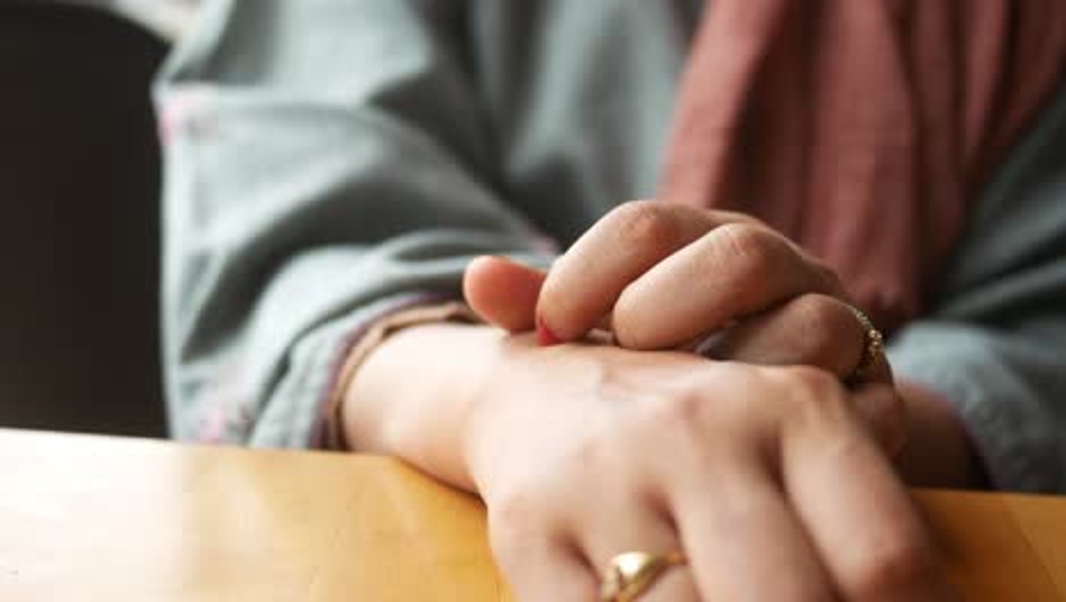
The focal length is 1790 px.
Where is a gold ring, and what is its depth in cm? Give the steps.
Position in the image: (868, 350)
Edge pixels: (864, 379), (868, 318)
Size in the image = √((868 - 864)² + (379 - 318)²) = 61 px
Actual size ≈ 1.5 cm
Depth = focal length × actual size / size in the image = 1790 × 1.5 / 61 = 44.0 cm
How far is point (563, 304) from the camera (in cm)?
43.2
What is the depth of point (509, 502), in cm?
39.6
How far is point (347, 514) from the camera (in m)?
0.419
